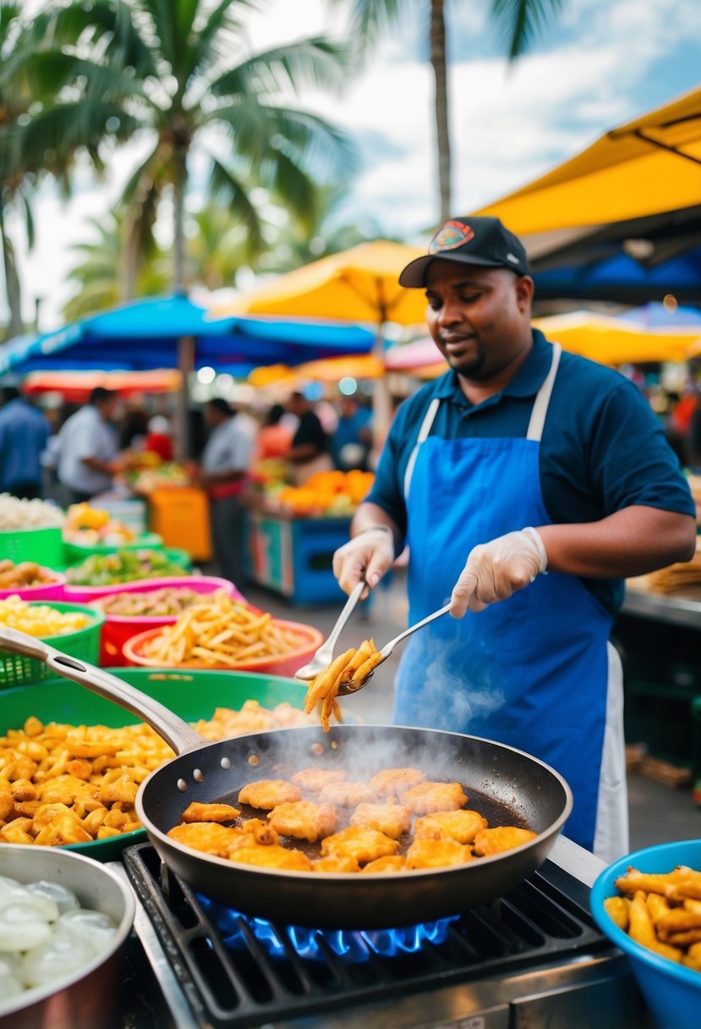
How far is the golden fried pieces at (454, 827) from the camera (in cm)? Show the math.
Opposite edges: (414, 822), (486, 828)
True size ≈ 14.2 cm
Size in pixels = √((486 - 414)² + (828 - 822)²) = 72 px
Focal length ≈ 810 px
Distance = focal length × true size / size in pixels = 810 × 14.2 / 72 = 159.8 cm
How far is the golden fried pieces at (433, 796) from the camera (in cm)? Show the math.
Opposite edges: (399, 803), (463, 791)
True size ≈ 13.8 cm
Size in pixels = √((463 - 399)² + (803 - 791)²) = 65 px
Distance = focal length × true size / size in pixels = 810 × 13.8 / 65 = 172.0 cm
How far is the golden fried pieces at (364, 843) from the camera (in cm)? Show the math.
Opposite edges: (326, 838), (395, 853)
True size ≈ 13.4 cm
Size in pixels = √((395 - 326)² + (853 - 838)²) = 71 px
Distance = focal length × true size / size in pixels = 810 × 13.4 / 71 = 152.9 cm
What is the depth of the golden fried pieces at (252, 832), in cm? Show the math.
Opposite edges: (230, 846), (280, 841)
True size ≈ 9.4 cm
Size in pixels = √((280 - 230)² + (846 - 841)²) = 50 px
Distance = focal length × true size / size in pixels = 810 × 9.4 / 50 = 152.3 cm
